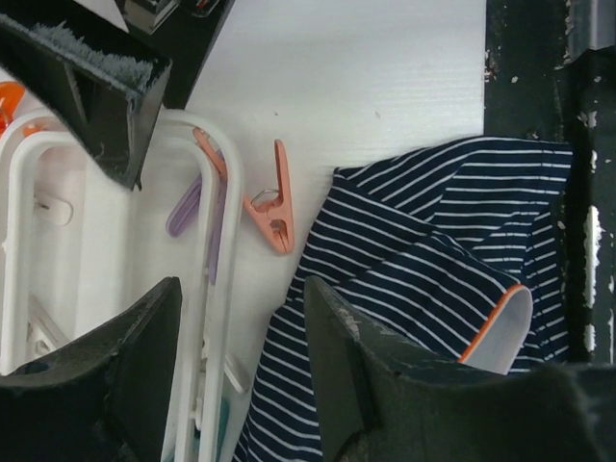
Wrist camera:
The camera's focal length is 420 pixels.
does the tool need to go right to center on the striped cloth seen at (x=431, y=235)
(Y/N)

Y

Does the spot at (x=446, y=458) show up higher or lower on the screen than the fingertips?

Lower.

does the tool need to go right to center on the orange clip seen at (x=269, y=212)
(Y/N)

Y

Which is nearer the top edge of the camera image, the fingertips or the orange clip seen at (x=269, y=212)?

The orange clip seen at (x=269, y=212).

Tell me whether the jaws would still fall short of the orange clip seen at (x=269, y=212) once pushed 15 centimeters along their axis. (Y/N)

N

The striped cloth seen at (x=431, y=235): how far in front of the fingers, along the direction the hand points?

Approximately 38 millimeters.

